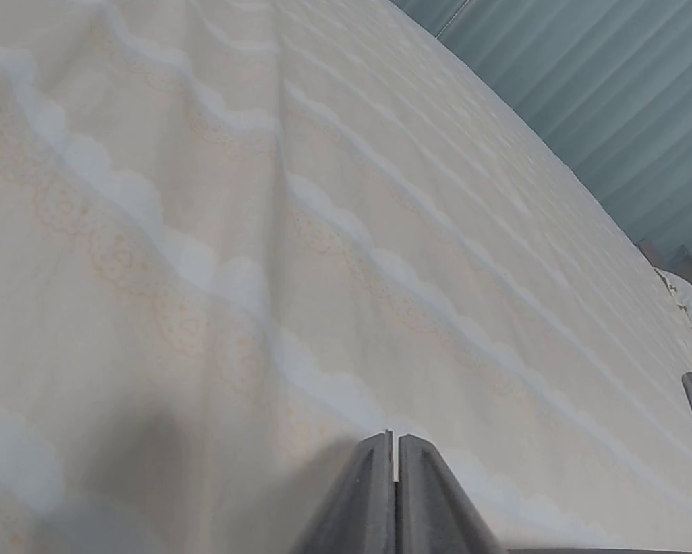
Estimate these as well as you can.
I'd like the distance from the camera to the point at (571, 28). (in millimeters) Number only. 957
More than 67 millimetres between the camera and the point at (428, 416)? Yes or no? Yes
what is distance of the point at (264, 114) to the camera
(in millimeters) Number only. 176
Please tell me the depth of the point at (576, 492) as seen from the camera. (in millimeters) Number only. 154
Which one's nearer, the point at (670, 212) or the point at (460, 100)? point at (460, 100)
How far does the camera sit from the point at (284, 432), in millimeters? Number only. 101
